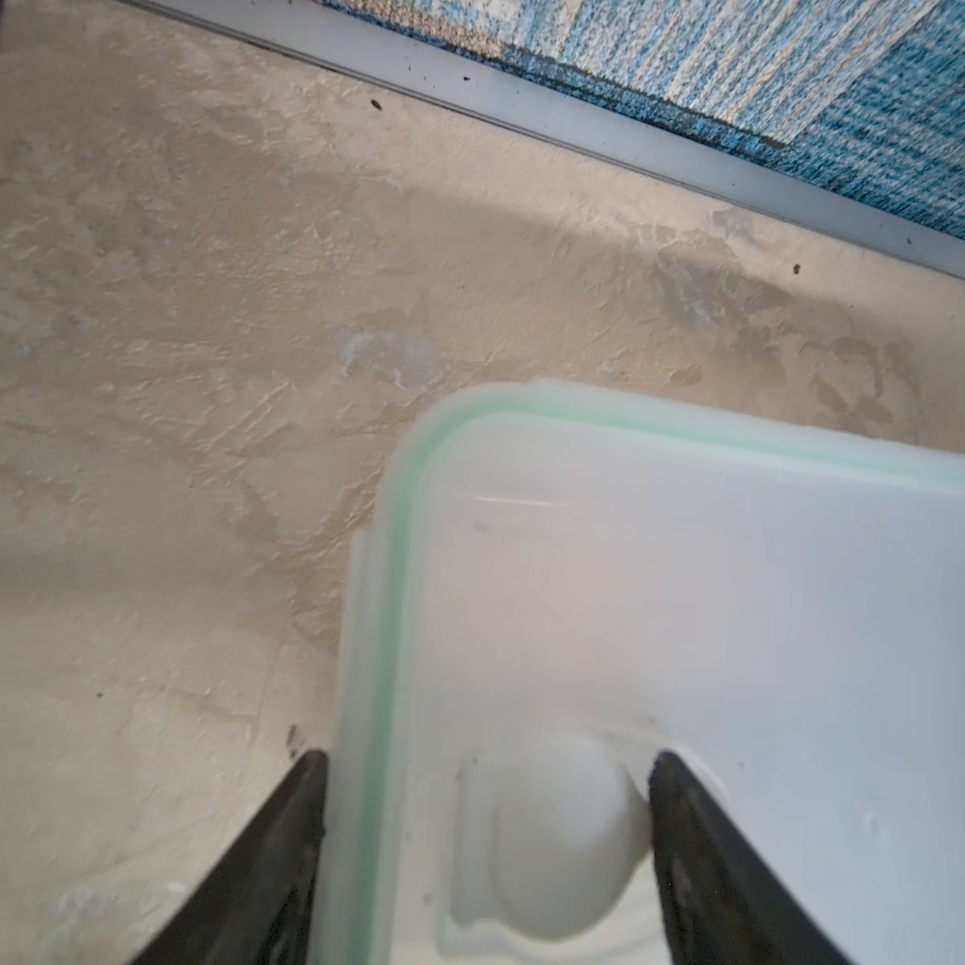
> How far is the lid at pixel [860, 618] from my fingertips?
9.6 centimeters
